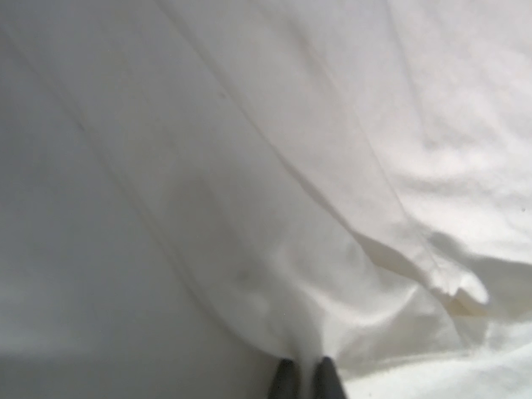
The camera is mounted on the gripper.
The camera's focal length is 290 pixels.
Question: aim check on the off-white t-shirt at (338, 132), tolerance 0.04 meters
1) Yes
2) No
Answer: 2

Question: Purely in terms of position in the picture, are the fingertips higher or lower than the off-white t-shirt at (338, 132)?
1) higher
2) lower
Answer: 2

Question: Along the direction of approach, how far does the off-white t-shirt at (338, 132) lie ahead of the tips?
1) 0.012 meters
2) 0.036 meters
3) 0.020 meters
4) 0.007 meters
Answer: 2

